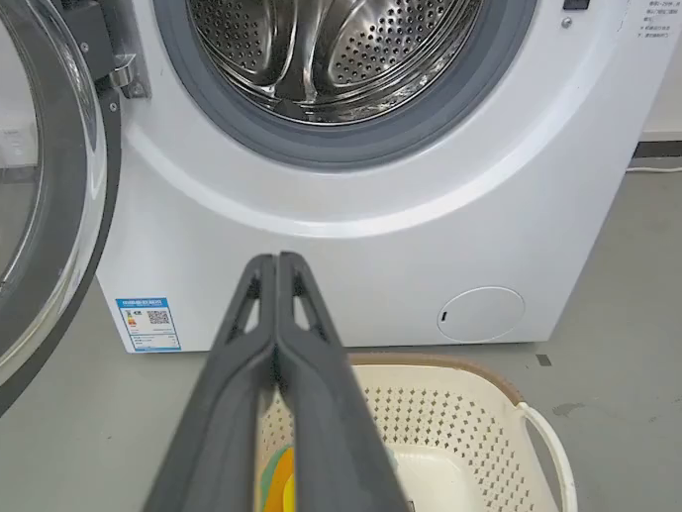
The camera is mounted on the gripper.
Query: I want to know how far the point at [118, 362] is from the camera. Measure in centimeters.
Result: Approx. 70.0 cm
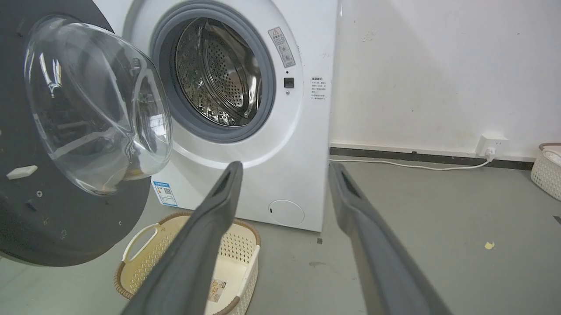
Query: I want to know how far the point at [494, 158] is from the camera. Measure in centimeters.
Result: Approx. 88.7 cm
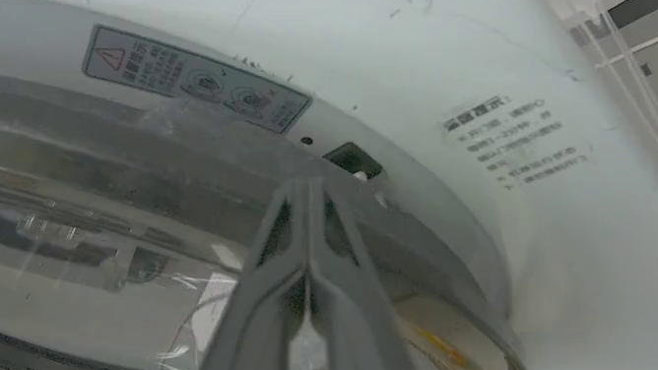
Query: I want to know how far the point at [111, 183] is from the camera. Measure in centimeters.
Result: Approx. 11.6 cm
